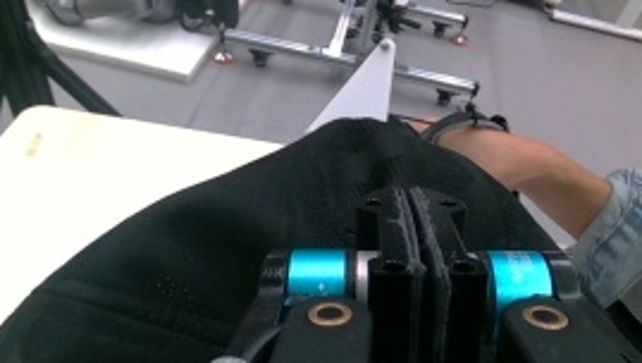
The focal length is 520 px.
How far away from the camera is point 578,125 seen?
194.7 centimetres

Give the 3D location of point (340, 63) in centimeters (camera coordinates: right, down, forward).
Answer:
(7.3, -42.8, 190.7)

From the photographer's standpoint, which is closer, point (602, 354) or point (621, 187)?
point (602, 354)

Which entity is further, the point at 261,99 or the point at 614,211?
the point at 261,99

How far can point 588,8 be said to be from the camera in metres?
2.744

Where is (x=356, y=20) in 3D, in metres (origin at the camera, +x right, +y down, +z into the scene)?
(0.152, -0.664, 2.170)

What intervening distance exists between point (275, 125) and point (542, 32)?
1561 mm

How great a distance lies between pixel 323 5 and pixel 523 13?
1.060 meters

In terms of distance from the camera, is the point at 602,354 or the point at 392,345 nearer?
the point at 602,354

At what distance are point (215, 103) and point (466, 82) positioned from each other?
90.6cm

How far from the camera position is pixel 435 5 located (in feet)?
8.252

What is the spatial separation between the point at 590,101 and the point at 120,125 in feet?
6.513

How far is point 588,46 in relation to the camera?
2.453 m

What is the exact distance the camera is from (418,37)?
2267 millimetres

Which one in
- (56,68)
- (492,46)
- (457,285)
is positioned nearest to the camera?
(457,285)

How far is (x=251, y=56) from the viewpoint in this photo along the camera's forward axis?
6.456 feet

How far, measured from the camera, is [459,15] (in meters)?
2.309

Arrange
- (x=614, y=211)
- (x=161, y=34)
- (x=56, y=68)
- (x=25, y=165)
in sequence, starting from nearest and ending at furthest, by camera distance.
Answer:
(x=614, y=211) < (x=25, y=165) < (x=56, y=68) < (x=161, y=34)

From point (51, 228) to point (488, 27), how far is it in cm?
230.5

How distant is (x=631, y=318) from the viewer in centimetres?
46.5

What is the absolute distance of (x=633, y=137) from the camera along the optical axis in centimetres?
194.9

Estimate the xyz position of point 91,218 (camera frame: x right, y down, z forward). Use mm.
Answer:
(-235, 39, 550)

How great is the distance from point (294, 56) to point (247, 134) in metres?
0.423
